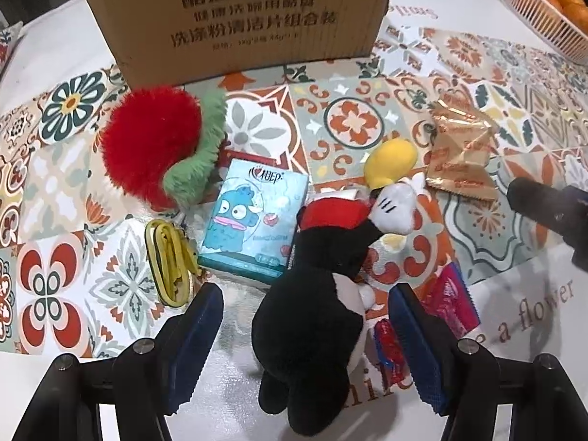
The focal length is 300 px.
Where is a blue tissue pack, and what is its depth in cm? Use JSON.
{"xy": [256, 221], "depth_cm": 17.0}
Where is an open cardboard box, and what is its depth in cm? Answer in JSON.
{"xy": [241, 3], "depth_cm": 17.4}
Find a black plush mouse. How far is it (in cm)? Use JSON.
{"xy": [314, 318], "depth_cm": 12.2}
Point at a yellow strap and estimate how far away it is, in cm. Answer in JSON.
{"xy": [171, 260], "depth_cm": 16.6}
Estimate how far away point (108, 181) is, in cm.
20.2
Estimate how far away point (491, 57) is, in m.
0.294
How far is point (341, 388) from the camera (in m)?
0.107
